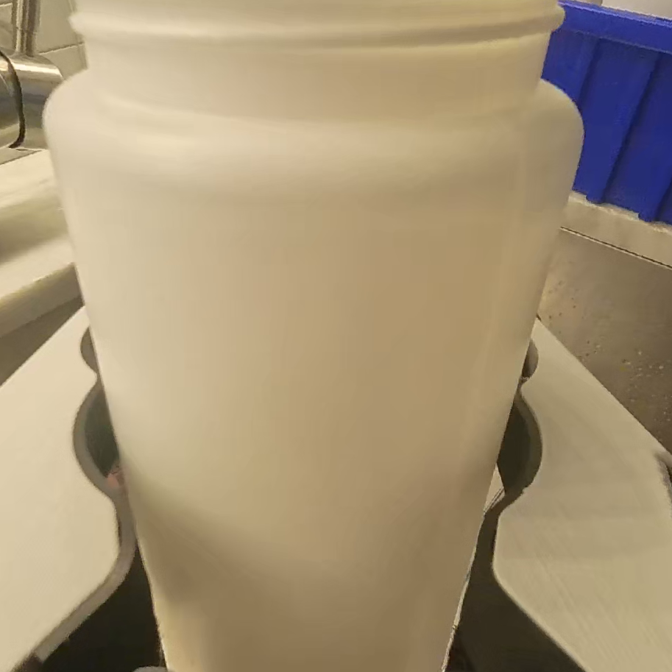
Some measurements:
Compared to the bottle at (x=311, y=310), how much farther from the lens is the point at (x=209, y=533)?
22 mm.
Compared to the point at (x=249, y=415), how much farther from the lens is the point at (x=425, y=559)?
21 mm.
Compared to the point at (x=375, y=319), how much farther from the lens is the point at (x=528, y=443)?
32 mm.
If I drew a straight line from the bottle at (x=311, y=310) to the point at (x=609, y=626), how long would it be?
48 mm.
